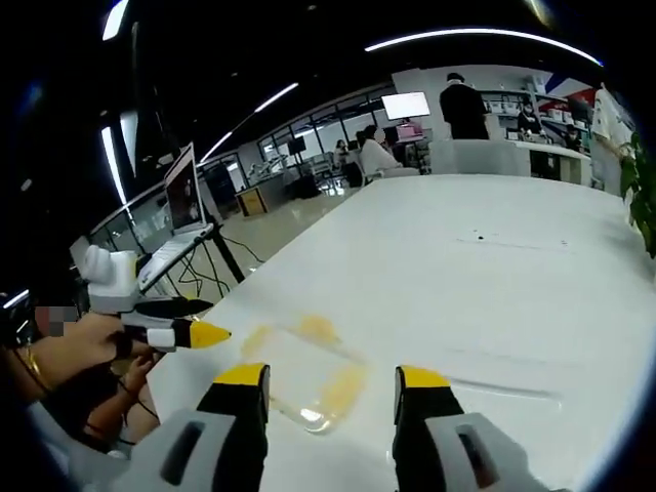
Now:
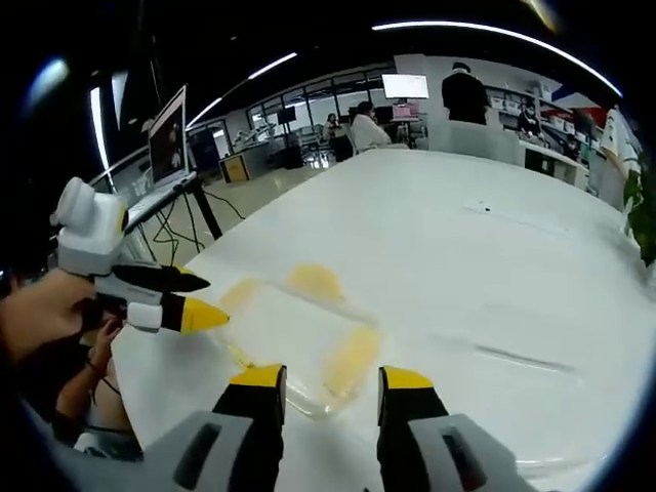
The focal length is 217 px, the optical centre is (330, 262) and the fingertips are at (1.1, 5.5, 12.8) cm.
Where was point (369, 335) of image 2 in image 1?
[360, 371]
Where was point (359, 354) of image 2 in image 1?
[351, 385]
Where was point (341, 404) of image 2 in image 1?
[336, 423]
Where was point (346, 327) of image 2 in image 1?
[342, 364]
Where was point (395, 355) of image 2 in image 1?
[379, 386]
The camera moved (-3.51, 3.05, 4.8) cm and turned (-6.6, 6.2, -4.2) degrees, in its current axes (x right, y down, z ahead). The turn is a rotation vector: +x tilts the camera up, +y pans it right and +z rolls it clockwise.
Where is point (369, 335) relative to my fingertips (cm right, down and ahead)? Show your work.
Match in image 1: (360, 371)
Lens distortion: small
Without the rotation = (360, 371) rotated by (6.6, -6.2, 4.2) degrees = (329, 342)
Shift in x = 329 - 369 = -40 px
Pixels from centre = 329 - 330 = -1 px
Depth = (focal length · move right - pixels from centre · move ahead) / shift = (217 · (-3.51) - (-1) · 4.8) / (-40) = (-761.67 - (-4.8)) / (-40) = -756.87 / (-40) = 18.9 cm
Right of the camera ≈ 3.6 cm
Down from the camera ≈ 6.7 cm
Offset = (right, down, depth) - fingertips = (3.6, 6.7, 18.9) - (1.1, 5.5, 12.8) = (2.5, 1.2, 6.1) cm
Between the fingers? no
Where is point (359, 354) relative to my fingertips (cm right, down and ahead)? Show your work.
Match in image 1: (351, 385)
Lens distortion: large, but it has little effect on this depth
Without the rotation = (351, 385) rotated by (6.6, -6.2, 4.2) degrees = (319, 354)
Shift in x = 319 - 359 = -40 px
Pixels from centre = 319 - 330 = -11 px
Depth = (focal length · move right - pixels from centre · move ahead) / shift = (217 · (-3.51) - (-11) · 4.8) / (-40) = (-761.67 - (-52.8)) / (-40) = -708.87 / (-40) = 17.7 cm
Right of the camera ≈ 2.6 cm
Down from the camera ≈ 8.1 cm
Offset = (right, down, depth) - fingertips = (2.6, 8.1, 17.7) - (1.1, 5.5, 12.8) = (1.5, 2.6, 4.9) cm
Between the fingers? no
